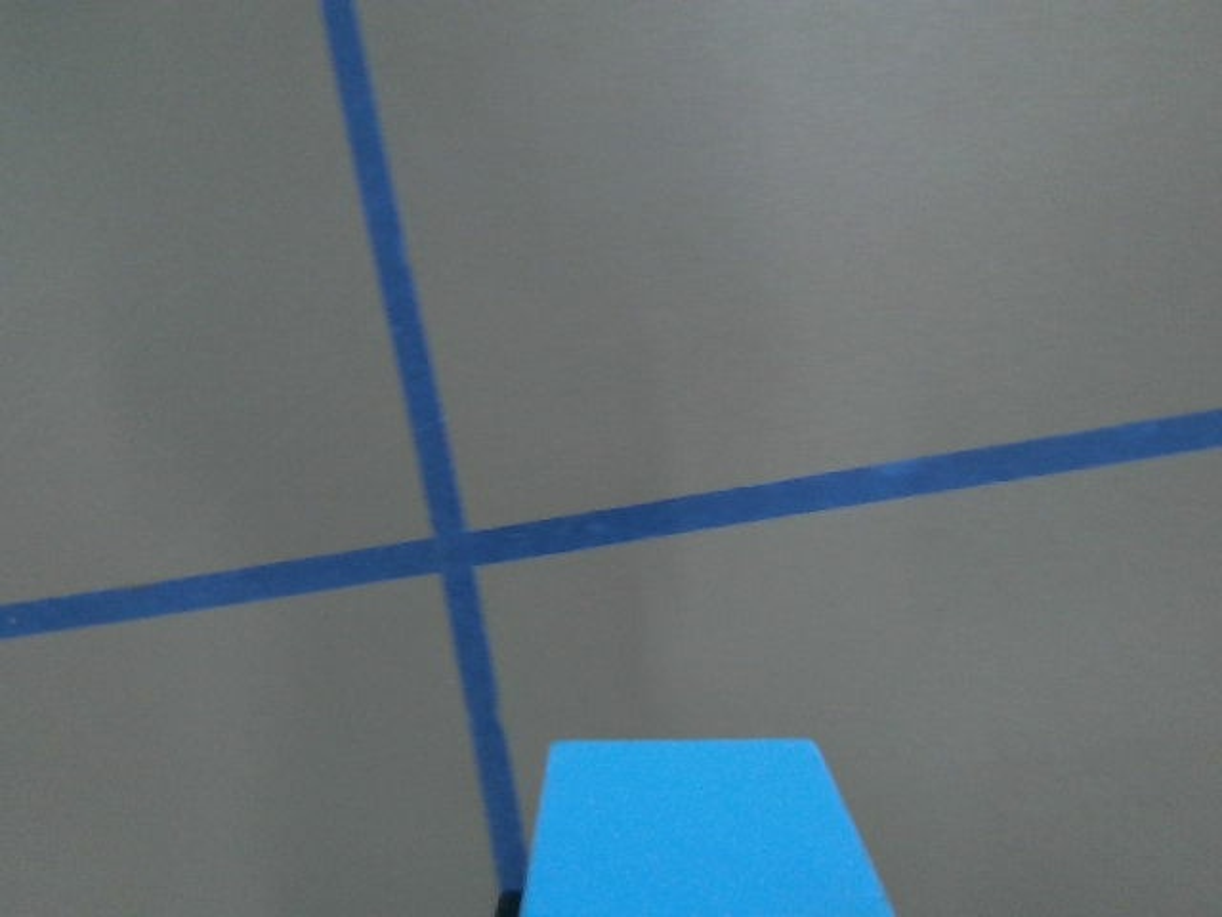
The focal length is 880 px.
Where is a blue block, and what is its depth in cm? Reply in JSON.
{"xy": [722, 826], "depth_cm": 12.0}
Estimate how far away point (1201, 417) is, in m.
0.235
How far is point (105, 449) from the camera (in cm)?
26.2
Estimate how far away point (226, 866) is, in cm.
25.8
